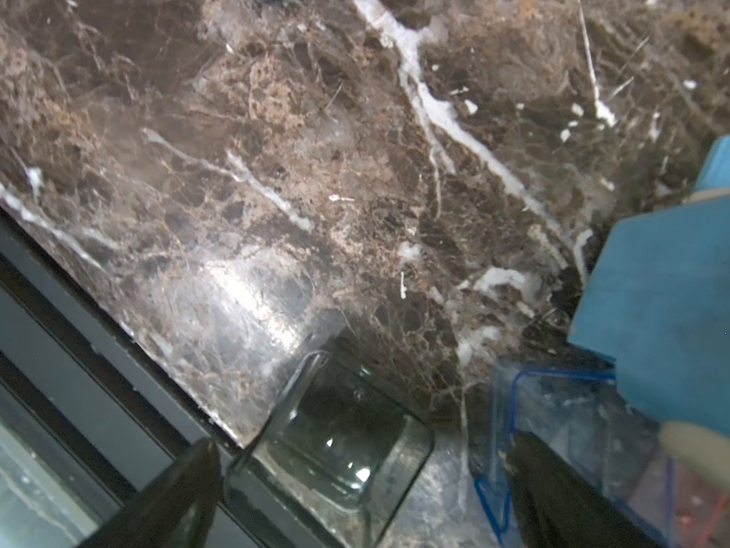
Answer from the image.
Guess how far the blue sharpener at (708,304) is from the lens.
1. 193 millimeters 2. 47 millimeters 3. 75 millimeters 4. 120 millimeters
3. 75 millimeters
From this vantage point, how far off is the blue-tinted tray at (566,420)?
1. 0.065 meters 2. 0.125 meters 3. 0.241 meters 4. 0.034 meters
2. 0.125 meters
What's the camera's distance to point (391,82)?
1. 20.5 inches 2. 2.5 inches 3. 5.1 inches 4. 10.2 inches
3. 5.1 inches
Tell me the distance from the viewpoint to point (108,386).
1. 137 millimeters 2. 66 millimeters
1. 137 millimeters
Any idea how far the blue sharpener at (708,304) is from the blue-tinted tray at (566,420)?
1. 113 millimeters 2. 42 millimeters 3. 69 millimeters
3. 69 millimeters
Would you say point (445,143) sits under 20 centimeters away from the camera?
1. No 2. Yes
2. Yes
